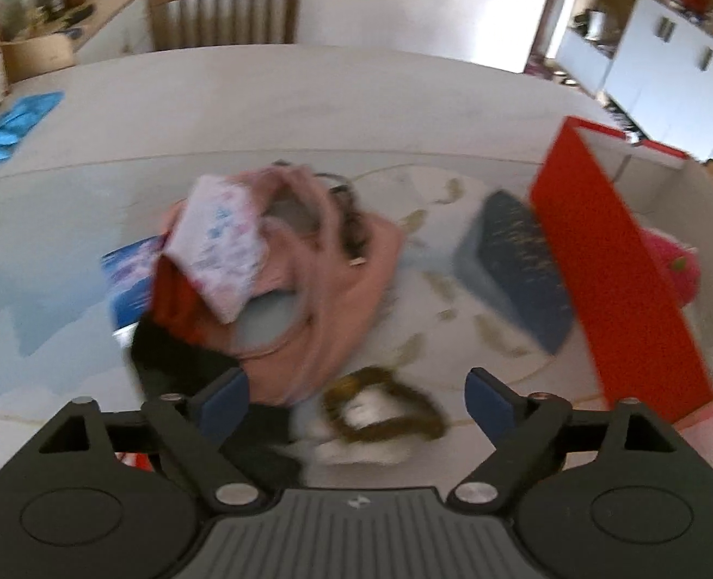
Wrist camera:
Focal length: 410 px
Quick one: the pink bag at [338, 284] or the cluttered worktop at [306, 93], which is farther out from the camera?
Answer:
the cluttered worktop
Tell me the distance between pixel [495, 355] and the pink bag at [338, 284]. No need to be exact.
Answer:
approximately 5 in
What is the direct line distance between pixel [59, 10] and pixel [644, 202]? No need to be exact.
Answer:
approximately 50 in
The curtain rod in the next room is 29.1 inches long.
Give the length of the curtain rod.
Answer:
29.1 inches
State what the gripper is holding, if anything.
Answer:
The gripper isn't holding anything.
Let me check the distance from pixel [198, 463] to the cluttered worktop at [306, 93]. No need to be exact.
Answer:
approximately 20 in
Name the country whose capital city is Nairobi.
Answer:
Nairobi is the capital city of Kenya.
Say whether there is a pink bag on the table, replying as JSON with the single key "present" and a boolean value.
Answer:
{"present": true}
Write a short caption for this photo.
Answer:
Pink bag and other items on a table
